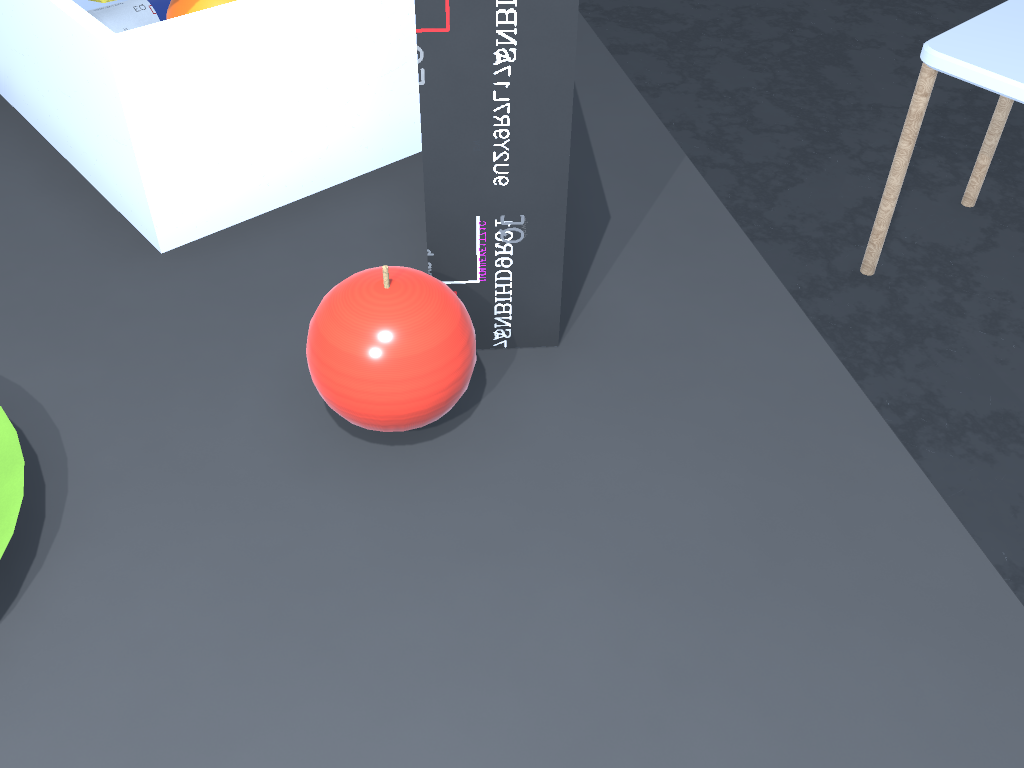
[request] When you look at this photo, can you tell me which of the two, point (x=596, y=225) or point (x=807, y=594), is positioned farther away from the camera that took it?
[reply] point (x=596, y=225)
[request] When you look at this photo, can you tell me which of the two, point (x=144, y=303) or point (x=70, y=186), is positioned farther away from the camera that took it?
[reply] point (x=70, y=186)
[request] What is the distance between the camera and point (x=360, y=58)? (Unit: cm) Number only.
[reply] 57.8
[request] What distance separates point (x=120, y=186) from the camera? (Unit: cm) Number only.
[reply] 56.5
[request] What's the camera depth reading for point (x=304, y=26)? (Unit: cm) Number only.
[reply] 54.4
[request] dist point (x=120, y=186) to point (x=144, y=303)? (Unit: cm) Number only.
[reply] 8.3
